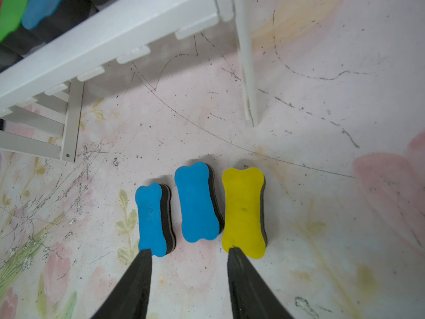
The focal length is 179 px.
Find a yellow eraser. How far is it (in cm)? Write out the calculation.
Location: (242, 213)
Endpoints: (225, 214), (263, 214)
Span in the image = 263 − 225 = 38 px
True span ≈ 3.2 cm
Distance from the camera = focal length × true span / span in the image = 179 × 3.2 / 38 = 15.1 cm
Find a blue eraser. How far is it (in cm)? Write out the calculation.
Location: (153, 217)
Endpoints: (139, 221), (171, 219)
Span in the image = √((171 − 139)² + (221 − 219)²) = 32 px
True span ≈ 3.5 cm
Distance from the camera = focal length × true span / span in the image = 179 × 3.5 / 32 = 19.6 cm
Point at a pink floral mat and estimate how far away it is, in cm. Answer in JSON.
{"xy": [321, 110], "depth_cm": 16.6}
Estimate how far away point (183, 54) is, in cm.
24.7
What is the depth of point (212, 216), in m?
0.17
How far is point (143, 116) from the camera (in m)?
0.25
